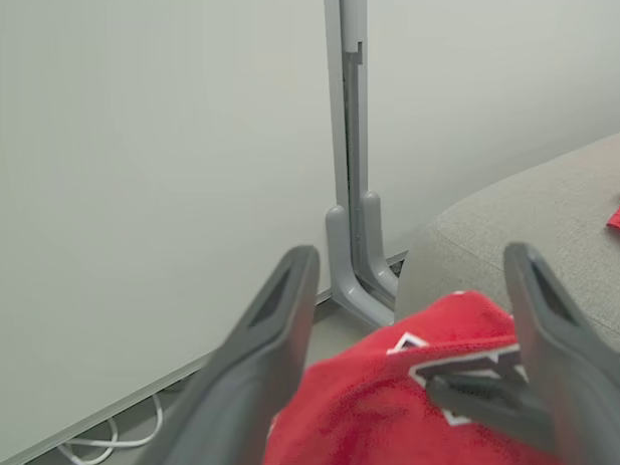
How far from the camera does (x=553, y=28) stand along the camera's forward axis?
38.07 inches

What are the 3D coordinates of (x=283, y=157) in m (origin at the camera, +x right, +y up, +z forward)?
(-0.035, 0.112, 0.750)

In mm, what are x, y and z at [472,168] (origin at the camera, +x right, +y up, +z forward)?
(349, 140, 1014)

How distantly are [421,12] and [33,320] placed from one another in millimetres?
689

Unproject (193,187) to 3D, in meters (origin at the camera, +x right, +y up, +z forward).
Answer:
(-0.147, 0.060, 0.690)

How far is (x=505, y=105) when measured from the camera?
38.88 inches

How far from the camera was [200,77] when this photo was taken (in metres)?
0.641

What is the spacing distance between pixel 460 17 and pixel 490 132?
0.271 meters

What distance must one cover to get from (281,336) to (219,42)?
2.027 ft

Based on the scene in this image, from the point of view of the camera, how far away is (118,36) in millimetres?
576

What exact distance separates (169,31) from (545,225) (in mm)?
481

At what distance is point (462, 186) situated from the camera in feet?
3.347

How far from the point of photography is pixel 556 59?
1015 millimetres

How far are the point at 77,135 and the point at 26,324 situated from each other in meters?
0.230

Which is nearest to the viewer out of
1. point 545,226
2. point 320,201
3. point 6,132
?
point 545,226

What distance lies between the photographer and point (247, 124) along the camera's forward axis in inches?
27.52

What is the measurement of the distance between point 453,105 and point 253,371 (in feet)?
3.001

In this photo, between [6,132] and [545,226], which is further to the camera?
[6,132]

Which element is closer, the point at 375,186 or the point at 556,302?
the point at 556,302

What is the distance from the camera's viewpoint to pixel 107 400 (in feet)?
2.434

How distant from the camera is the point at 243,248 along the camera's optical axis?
77.3 centimetres

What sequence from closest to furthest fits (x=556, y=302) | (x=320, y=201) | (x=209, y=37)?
(x=556, y=302), (x=209, y=37), (x=320, y=201)

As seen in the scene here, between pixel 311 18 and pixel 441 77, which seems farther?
pixel 441 77
